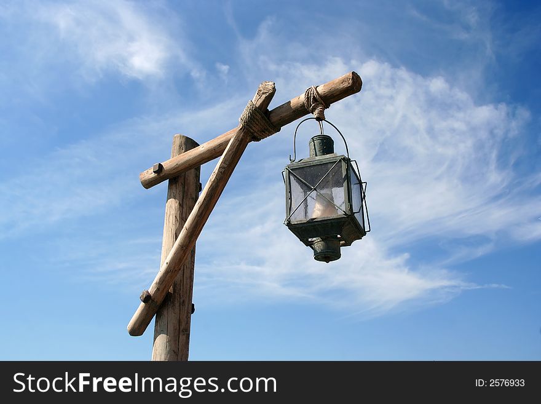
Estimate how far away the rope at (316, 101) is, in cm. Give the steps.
Edges: (308, 87), (322, 121)
True span ~ 25.5 cm
Span in pixels = sqrt((322 - 308)**2 + (121 - 87)**2) = 37 px
Focal length ~ 530 px
Depth = focal length * true span / span in pixels = 530 * 25.5 / 37 = 365.3 cm
